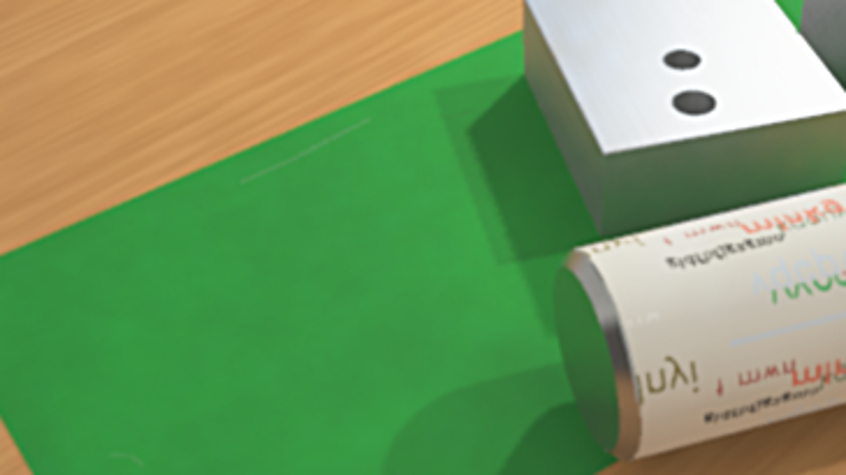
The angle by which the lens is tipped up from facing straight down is 49 deg.
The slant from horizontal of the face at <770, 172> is 90 deg.
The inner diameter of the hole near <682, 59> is 0.015 m.
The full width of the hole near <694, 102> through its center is 0.017 m.
